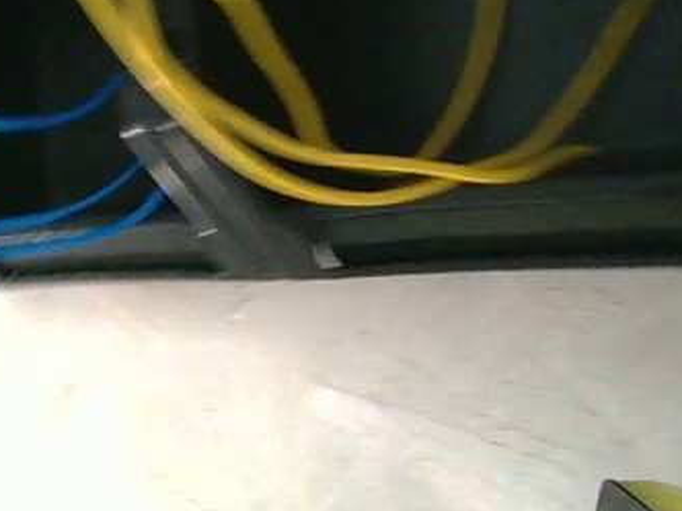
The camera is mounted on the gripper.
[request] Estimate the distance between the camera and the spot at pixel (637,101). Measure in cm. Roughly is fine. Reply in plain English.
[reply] Somewhere near 20 cm.
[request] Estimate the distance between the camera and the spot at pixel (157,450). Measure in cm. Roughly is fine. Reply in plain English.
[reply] Somewhere near 28 cm.
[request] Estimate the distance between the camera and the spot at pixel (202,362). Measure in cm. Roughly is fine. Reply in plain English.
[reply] Somewhere near 27 cm.
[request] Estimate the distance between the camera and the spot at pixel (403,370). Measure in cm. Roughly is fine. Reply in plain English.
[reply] Somewhere near 24 cm.
